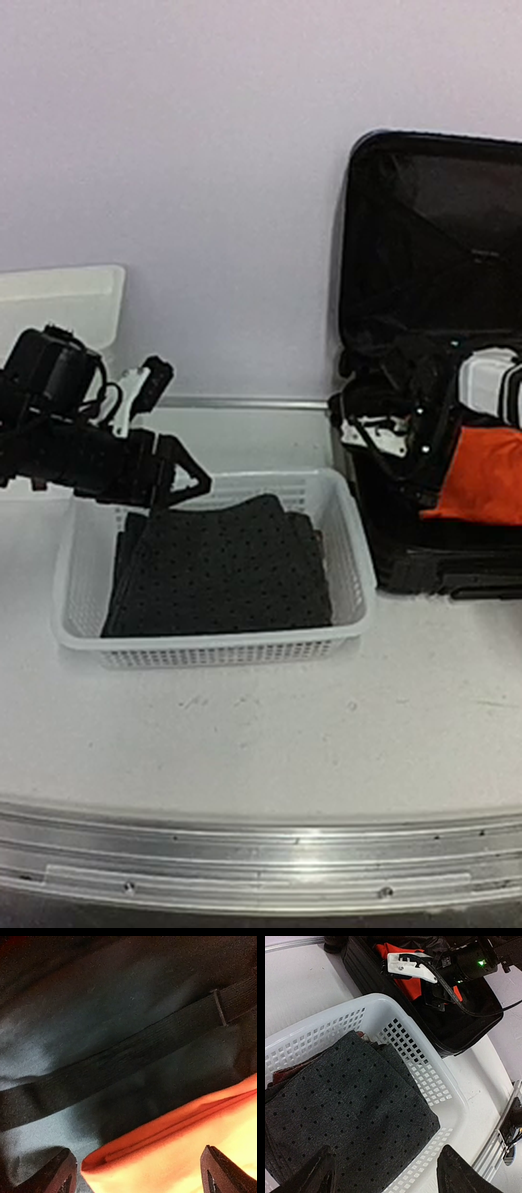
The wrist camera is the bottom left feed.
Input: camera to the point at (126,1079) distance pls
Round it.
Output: 13 cm
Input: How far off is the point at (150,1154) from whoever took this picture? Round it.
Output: 10 cm
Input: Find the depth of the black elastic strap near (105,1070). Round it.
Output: 12 cm
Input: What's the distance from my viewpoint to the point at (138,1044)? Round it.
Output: 12 cm
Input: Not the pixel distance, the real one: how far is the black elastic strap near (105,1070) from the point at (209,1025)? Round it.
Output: 8 cm
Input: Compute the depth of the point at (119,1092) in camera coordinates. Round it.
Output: 13 cm
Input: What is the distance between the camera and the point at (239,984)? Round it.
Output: 10 cm
